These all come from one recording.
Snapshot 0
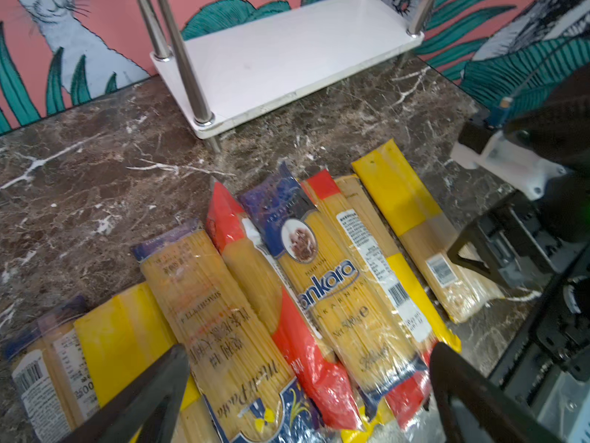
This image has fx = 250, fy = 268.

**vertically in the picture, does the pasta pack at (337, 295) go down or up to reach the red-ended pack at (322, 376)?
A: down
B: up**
A

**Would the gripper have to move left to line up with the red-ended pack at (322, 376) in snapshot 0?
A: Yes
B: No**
B

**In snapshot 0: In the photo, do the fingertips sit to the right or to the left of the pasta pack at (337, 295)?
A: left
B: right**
A

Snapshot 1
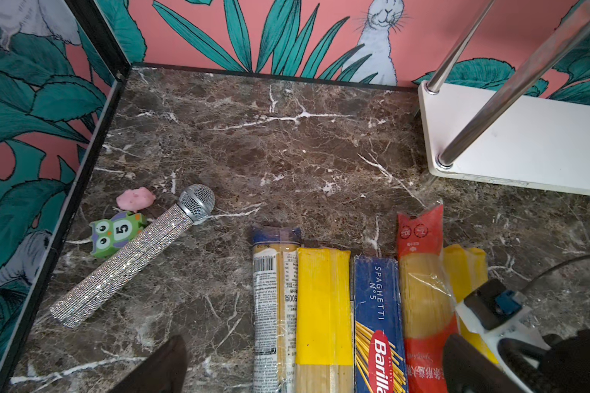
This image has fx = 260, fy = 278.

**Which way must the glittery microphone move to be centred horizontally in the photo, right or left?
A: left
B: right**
B

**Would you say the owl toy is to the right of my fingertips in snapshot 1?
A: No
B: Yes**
A

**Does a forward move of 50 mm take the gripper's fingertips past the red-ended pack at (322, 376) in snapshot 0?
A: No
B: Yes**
A

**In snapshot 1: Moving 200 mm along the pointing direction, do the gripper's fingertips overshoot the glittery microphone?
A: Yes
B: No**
B

